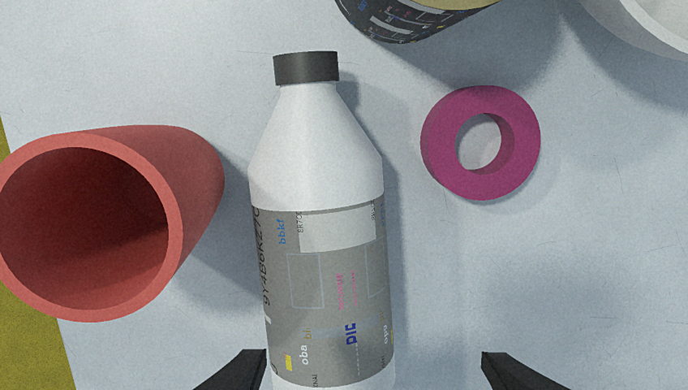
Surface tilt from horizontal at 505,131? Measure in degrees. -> 90
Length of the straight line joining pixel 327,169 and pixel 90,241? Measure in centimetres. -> 10.7
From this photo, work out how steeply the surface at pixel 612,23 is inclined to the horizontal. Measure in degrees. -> 79
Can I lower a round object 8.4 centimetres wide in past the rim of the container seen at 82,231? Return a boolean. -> False
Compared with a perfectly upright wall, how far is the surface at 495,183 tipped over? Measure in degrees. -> 90
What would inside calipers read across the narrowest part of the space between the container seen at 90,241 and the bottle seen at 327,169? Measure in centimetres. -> 1.5
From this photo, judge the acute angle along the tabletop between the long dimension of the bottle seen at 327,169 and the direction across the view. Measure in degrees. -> 86
